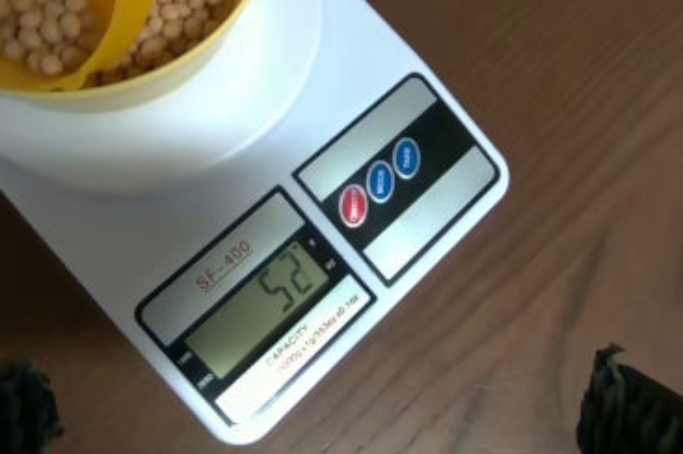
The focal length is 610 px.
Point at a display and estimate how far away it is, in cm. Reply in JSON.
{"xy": [291, 278], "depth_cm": 21.7}
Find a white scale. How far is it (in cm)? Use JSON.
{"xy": [308, 173], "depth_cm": 22.6}
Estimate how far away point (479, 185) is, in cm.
24.2
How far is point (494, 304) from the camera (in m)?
0.246
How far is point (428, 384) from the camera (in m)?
0.234
